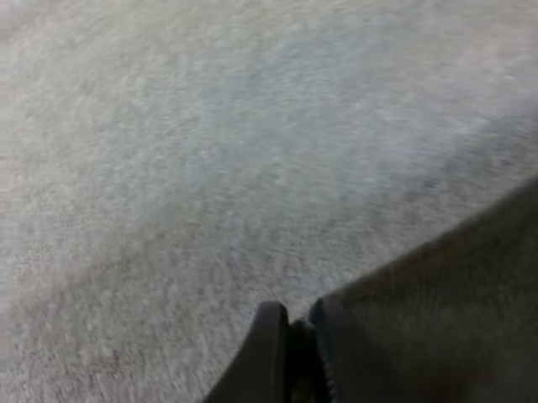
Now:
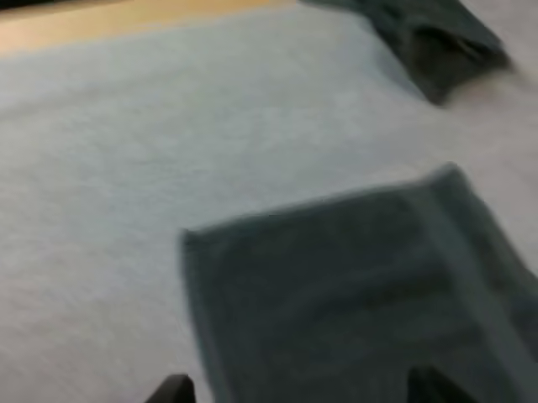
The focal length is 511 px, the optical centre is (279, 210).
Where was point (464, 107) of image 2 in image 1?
out of view
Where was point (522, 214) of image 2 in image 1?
out of view
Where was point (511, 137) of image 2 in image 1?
out of view
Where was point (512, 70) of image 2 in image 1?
out of view
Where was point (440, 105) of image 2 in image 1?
out of view
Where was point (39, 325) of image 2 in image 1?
out of view
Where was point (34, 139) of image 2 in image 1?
out of view
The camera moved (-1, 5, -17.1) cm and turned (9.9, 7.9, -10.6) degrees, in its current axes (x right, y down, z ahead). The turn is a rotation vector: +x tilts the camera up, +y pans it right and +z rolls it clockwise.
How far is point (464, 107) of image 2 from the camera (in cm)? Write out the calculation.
Match in image 1: out of view, so can't triangulate
Estimated depth ~ 47.0 cm
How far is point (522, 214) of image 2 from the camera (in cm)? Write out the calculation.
Match in image 1: out of view, so can't triangulate
Estimated depth ~ 42.3 cm
